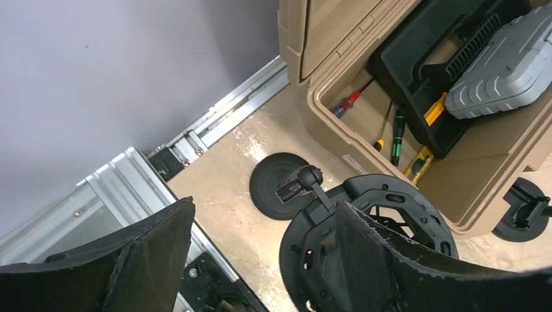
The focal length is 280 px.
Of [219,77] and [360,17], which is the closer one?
[360,17]

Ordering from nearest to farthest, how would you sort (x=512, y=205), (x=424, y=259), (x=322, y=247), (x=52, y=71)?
1. (x=424, y=259)
2. (x=322, y=247)
3. (x=52, y=71)
4. (x=512, y=205)

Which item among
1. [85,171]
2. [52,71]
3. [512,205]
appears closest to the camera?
[52,71]

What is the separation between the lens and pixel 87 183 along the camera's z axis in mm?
438

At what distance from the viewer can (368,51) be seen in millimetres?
338

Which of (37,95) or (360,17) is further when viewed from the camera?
(360,17)

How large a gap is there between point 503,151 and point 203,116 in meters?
0.438

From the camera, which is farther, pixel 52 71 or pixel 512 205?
pixel 512 205

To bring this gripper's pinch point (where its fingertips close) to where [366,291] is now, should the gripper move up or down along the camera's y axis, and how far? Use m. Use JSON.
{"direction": "down", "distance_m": 0.021}

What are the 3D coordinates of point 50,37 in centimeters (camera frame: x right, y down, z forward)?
(-17.5, -9.2, 21.0)

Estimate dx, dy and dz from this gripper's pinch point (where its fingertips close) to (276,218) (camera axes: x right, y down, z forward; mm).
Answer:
(2, 73, 301)

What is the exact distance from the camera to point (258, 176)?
17.79 inches

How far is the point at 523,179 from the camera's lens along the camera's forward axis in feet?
1.526

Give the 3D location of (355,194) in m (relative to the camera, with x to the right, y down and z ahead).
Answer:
(0.048, 0.022, 0.176)

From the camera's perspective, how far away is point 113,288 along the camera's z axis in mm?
73

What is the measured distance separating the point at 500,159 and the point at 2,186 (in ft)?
1.872

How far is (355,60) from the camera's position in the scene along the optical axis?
316 millimetres

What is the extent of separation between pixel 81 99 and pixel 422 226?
0.331m

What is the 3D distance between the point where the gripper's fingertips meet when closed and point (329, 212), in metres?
0.048

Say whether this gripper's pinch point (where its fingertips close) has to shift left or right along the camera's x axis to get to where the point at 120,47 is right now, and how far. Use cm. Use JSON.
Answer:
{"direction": "left", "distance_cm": 14.5}

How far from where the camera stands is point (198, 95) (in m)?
0.439

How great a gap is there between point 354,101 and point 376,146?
84 millimetres

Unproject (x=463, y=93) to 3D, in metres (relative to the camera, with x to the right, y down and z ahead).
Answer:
(0.264, -0.093, 0.400)

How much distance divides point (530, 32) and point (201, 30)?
0.435 m

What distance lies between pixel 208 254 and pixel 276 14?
0.373 meters

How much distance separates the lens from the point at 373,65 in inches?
15.37

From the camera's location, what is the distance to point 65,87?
0.259 meters
